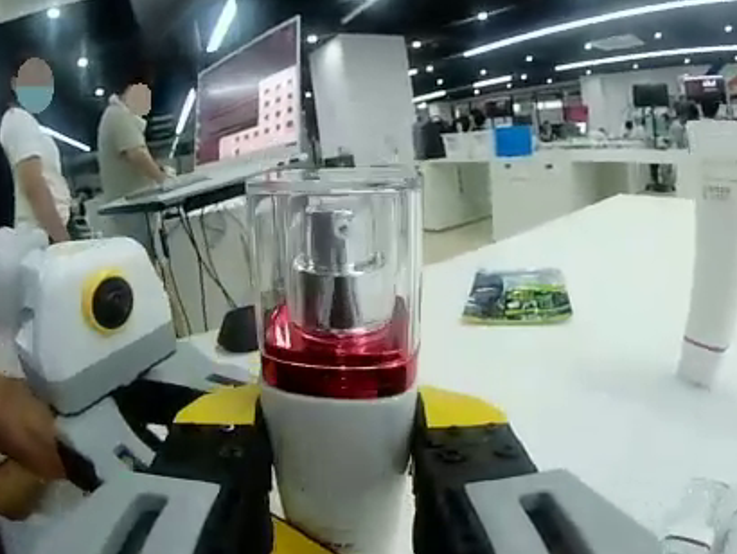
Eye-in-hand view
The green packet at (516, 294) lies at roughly 42 centimetres from the camera.
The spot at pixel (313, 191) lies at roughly 8 centimetres from the camera.
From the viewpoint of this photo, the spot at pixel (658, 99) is 371 centimetres away.
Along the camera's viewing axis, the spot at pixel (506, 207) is 277 centimetres out.
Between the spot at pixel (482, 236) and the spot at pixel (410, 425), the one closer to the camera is the spot at pixel (410, 425).
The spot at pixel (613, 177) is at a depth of 255 centimetres.
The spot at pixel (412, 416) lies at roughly 10 centimetres from the camera.
